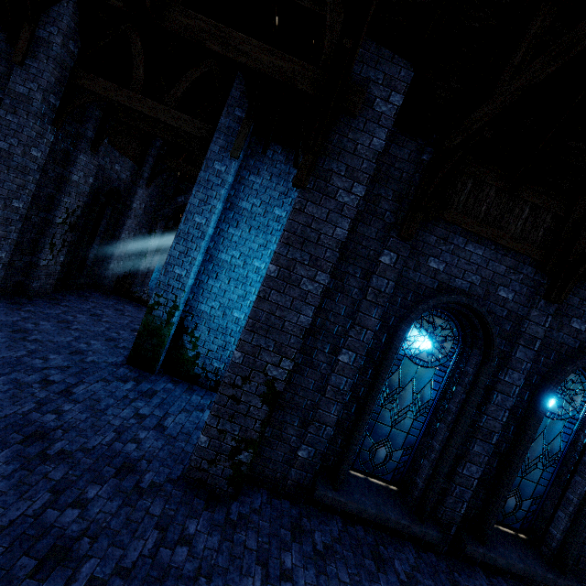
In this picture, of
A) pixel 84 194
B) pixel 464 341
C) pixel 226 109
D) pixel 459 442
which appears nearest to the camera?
pixel 459 442

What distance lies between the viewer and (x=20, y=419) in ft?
16.0

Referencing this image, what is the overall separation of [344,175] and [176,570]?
19.4 ft

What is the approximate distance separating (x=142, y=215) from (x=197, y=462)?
535 inches

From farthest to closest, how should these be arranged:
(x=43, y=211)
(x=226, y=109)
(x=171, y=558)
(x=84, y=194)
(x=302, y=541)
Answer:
(x=84, y=194) > (x=43, y=211) > (x=226, y=109) > (x=302, y=541) > (x=171, y=558)

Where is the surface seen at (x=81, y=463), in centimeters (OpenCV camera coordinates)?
(-327, 264, 454)

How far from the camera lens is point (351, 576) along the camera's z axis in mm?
4496

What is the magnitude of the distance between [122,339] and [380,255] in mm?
8495

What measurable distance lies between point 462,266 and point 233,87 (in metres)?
7.13

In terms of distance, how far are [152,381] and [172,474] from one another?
3.27 metres

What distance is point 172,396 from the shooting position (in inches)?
292

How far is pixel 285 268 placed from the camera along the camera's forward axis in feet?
15.7

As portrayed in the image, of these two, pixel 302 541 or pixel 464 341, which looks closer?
pixel 302 541

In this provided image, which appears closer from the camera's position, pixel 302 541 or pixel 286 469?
pixel 302 541

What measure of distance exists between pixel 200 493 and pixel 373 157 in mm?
6205

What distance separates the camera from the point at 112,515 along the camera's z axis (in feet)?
13.0

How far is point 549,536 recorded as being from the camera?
19.3 ft

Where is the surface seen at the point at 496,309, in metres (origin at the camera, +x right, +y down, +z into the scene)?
(3.81, 0.32, 5.48)

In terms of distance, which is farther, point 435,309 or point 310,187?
point 435,309

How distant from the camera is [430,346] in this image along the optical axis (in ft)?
19.3

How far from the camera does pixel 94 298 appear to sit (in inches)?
484

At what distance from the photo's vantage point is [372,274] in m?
5.36

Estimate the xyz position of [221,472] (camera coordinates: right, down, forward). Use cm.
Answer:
(-122, 305, 497)
